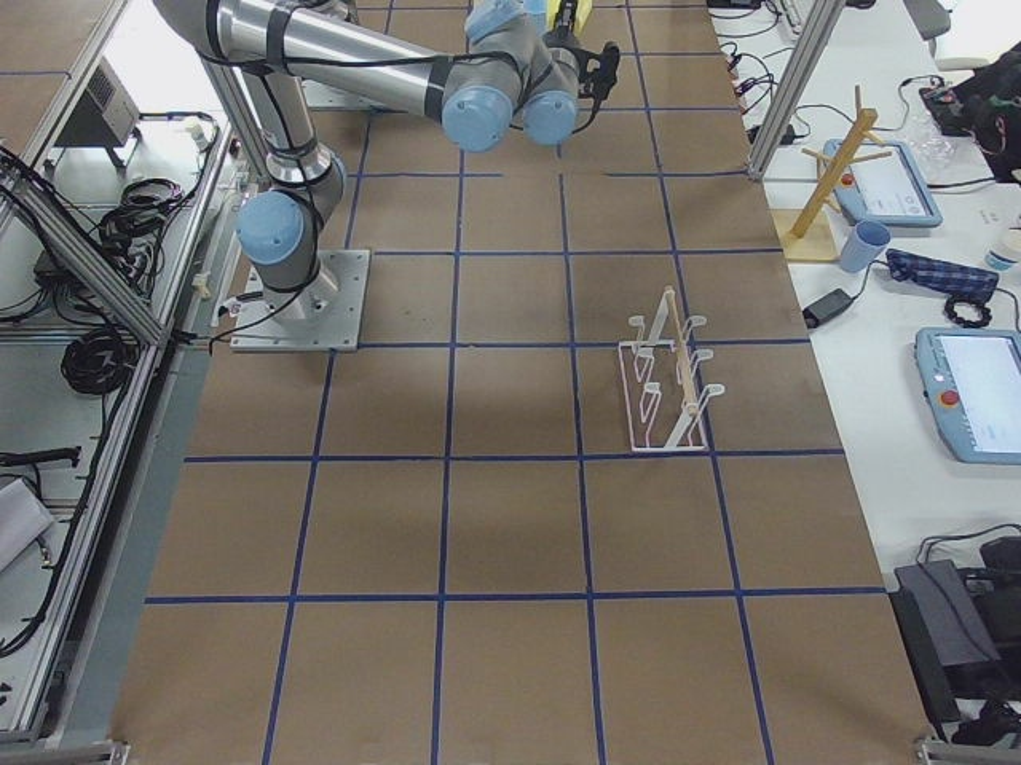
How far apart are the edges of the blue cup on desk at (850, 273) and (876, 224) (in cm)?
11.8
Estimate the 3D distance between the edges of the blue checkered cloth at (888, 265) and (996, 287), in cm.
23.3
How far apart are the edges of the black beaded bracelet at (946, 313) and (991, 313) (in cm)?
9.5
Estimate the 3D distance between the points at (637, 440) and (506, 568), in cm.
32.8
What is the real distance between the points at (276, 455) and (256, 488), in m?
0.067
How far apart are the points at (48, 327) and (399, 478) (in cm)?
169.1
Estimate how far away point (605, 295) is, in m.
1.242
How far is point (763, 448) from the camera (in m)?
1.064
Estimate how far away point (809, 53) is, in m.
1.135
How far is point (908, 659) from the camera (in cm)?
89.4
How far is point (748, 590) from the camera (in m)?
0.945
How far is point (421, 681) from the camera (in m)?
0.887
